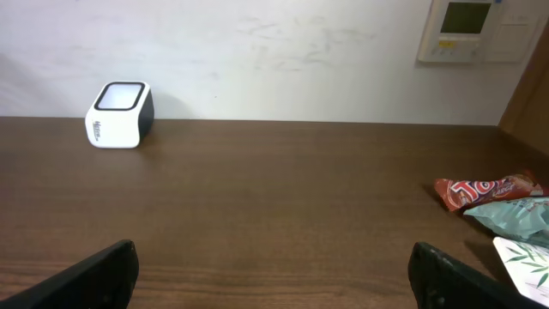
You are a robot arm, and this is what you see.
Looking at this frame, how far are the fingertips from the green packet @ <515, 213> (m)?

Looks like 0.337 m.

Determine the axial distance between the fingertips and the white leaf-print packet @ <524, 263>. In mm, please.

135 mm from the fingertips.

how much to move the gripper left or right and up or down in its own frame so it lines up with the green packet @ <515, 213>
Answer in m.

The gripper should go 0.264 m right and 0.113 m down.

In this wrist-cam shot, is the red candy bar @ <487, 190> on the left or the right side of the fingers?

Hmm, right.

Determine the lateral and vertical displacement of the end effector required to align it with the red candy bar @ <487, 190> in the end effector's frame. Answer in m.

Move 0.290 m right and 0.130 m down.

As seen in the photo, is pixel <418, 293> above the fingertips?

No.

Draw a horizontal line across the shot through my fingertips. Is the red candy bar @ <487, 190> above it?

Yes.

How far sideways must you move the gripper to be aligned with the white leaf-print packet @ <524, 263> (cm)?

About 25.1 cm right.

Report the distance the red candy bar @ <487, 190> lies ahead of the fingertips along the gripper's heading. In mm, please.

Estimated 249 mm.

